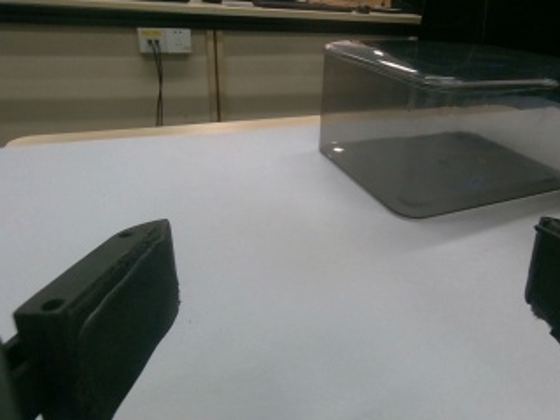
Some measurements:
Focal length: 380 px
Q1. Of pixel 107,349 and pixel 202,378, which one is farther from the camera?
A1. pixel 202,378

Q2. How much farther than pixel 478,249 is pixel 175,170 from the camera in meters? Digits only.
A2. 0.095

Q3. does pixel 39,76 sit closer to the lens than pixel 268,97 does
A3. Yes

